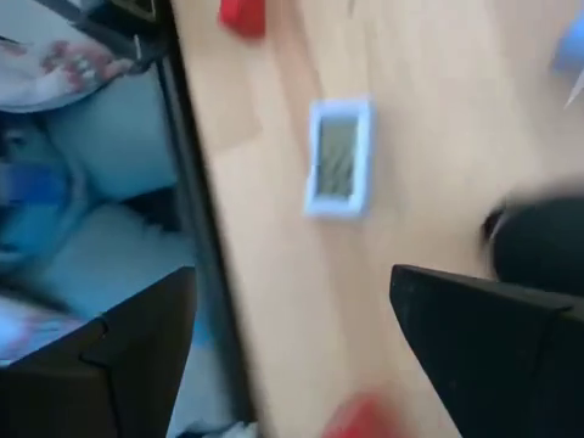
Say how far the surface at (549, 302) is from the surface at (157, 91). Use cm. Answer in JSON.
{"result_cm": 28.6}

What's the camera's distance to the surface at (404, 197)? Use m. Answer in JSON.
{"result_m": 0.225}

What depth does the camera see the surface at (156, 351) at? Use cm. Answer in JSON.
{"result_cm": 7.5}

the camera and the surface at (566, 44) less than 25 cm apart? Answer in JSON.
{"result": true}

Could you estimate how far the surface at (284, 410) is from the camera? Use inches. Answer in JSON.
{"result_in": 10.3}

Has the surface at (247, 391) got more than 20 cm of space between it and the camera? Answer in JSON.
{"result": true}

